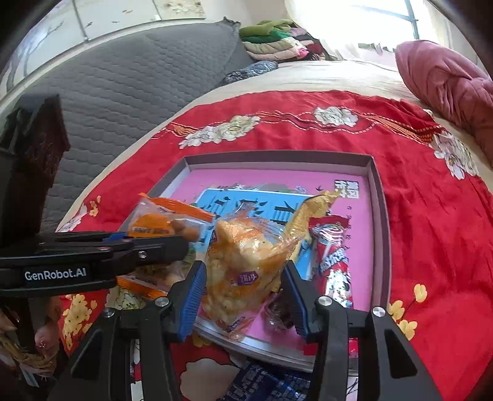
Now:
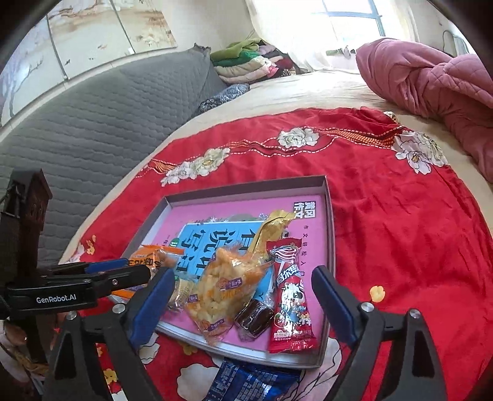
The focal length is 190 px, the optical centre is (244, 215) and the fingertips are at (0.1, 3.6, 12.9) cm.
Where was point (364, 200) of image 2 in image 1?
[409, 190]
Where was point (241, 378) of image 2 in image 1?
[269, 384]
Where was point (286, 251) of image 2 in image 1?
[331, 231]
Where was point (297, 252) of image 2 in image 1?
[343, 234]
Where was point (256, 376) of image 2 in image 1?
[289, 383]
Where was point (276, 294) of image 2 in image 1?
[318, 282]
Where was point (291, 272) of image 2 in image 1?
[338, 257]
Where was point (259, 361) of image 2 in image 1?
[289, 363]
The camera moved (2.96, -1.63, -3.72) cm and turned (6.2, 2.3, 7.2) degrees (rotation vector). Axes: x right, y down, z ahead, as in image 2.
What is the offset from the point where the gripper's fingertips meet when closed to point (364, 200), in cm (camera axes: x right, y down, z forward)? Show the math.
In image 1: (409, 190)
Lens distortion: too large to triangulate
Estimated depth ≈ 20.4 cm
Right of the camera ≈ 15.2 cm
Down from the camera ≈ -1.9 cm
Offset = (right, down, depth) − fingertips = (15.2, -1.9, 20.4) − (0.1, 3.6, 12.9) = (15.1, -5.5, 7.5) cm
Would closing now pinch that exact spot? no
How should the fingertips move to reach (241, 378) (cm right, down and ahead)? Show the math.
In image 1: (269, 384)
Lens distortion: too large to triangulate
Estimated depth ≈ 11.3 cm
Right of the camera ≈ -0.2 cm
Down from the camera ≈ 13.3 cm
Offset = (right, down, depth) − fingertips = (-0.2, 13.3, 11.3) − (0.1, 3.6, 12.9) = (-0.3, 9.7, -1.6) cm
Would closing now pinch that exact spot? no
